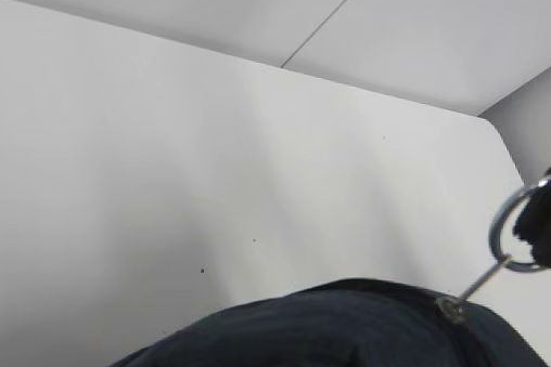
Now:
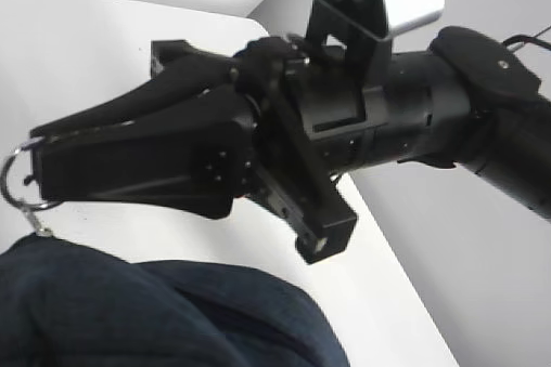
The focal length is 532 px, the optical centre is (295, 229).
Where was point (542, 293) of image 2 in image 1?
out of view
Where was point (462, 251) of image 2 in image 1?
out of view
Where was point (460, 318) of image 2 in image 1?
out of view
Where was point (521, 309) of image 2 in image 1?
out of view
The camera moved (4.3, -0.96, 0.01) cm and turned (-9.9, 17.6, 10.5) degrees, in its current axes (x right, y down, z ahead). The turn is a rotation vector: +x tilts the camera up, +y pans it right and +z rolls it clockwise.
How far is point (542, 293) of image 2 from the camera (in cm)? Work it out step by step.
In image 1: out of view, so can't triangulate
Estimated depth ~ 72.4 cm
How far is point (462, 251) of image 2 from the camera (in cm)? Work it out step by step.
In image 1: out of view, so can't triangulate
Estimated depth ~ 75.8 cm
